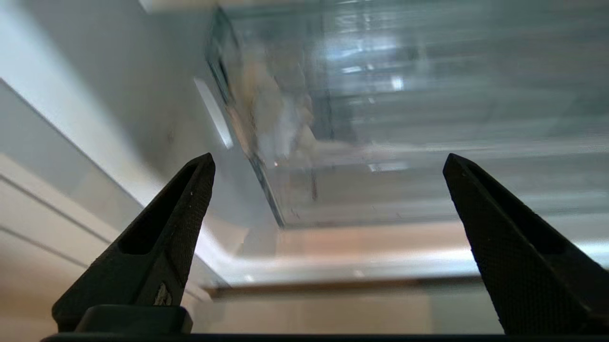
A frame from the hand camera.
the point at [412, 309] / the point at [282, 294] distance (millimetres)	95
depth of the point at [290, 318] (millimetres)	222
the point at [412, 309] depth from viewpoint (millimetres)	220
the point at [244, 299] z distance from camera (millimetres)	231
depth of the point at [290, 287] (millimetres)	226
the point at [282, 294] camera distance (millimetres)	231
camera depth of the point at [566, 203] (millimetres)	197
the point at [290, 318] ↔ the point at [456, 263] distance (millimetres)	121
